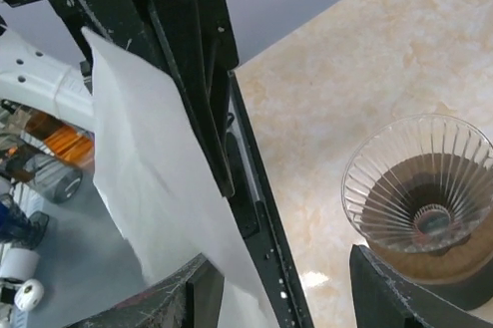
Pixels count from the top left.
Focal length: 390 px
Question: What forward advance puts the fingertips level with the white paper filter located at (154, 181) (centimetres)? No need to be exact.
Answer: 1 cm

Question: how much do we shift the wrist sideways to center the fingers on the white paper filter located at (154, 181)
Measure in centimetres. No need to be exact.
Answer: 5 cm left

